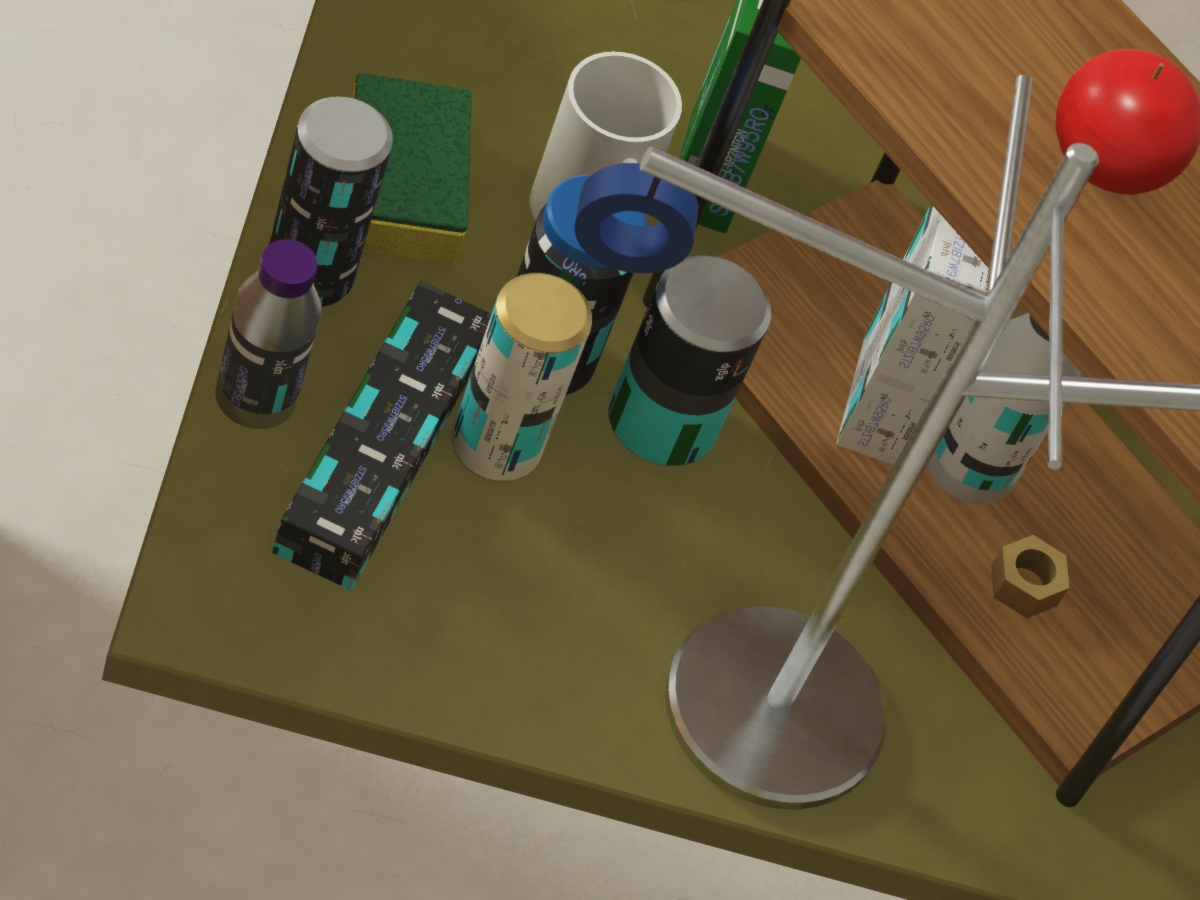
Prompt: Estimate depth: point (757, 863). Report lengths in feet.
Response: Somewhere near 9.0 feet.

Prompt: From this vantage point, how far off is the can at pixel (689, 360)? Report lengths in feet.
Response: 5.7 feet from the camera.

Prompt: Can you measure the can at pixel (689, 360) to the bottle at pixel (270, 338)? Report lengths in feet.
Response: About 0.8 feet.

Prompt: Where along the depth axis is point (698, 289), counting from the camera? Report lengths in feet.
Response: The depth is 5.7 feet.

Prompt: Depth estimate for the bottle at pixel (270, 338), please. Report lengths in feet.
Response: 5.6 feet, roughly.

Prompt: What's the range from the camera to point (955, 625)? Report lengths in feet.
Response: The camera is 5.8 feet from point (955, 625).

Prompt: What is the depth value of point (68, 306)? Report lengths in feet.
Response: Maybe 9.5 feet.

